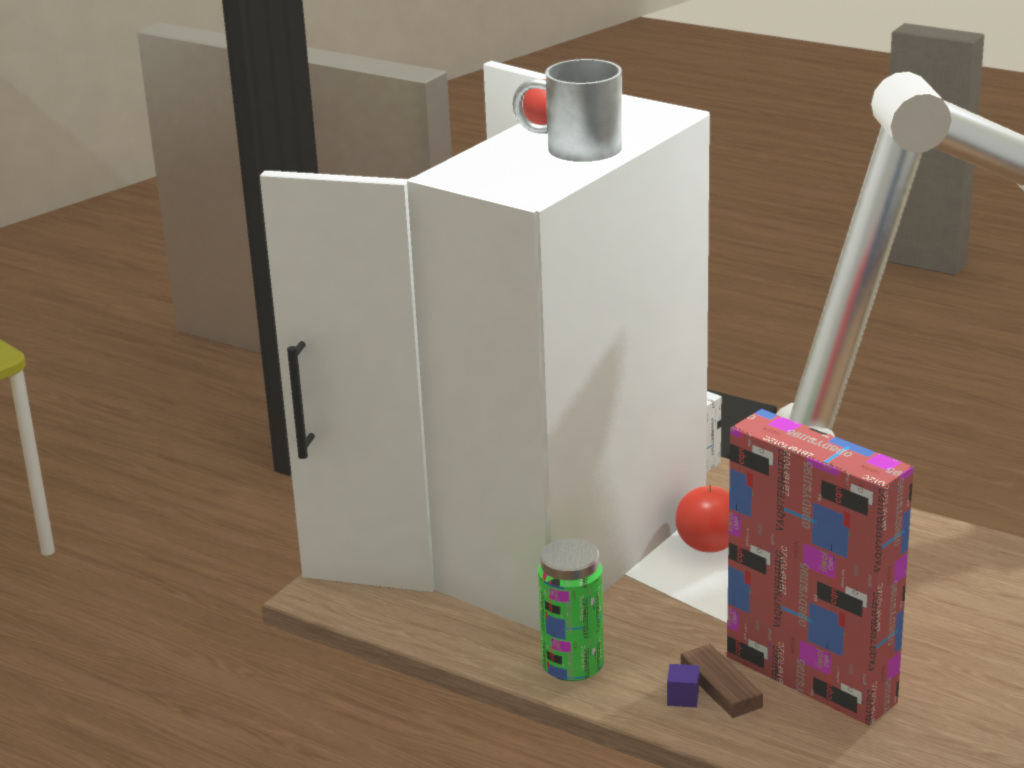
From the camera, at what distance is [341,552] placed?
223.5 centimetres

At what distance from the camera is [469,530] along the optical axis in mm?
2160

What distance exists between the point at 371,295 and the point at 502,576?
351 millimetres

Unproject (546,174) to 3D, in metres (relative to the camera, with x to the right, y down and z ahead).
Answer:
(0.036, -0.217, 2.002)

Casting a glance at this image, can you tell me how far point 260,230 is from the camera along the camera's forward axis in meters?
4.054

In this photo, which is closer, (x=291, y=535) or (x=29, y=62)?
(x=291, y=535)

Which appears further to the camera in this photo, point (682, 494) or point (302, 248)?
point (682, 494)

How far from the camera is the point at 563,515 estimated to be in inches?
82.79

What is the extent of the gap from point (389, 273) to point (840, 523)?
0.538 meters

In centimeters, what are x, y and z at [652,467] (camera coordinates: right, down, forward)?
(16.3, 9.7, 224.0)

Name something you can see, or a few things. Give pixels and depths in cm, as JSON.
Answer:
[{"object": "cube", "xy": [683, 685], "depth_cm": 201.5}, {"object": "box", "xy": [817, 563], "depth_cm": 195.3}]

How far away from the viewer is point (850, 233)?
216.5cm

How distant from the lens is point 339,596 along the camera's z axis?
2.236m

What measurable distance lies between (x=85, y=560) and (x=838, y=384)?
225.6cm

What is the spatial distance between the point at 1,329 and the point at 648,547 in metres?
3.180

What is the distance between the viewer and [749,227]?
17.939ft

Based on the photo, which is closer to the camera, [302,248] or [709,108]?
[302,248]

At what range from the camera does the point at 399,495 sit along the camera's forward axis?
7.142 feet
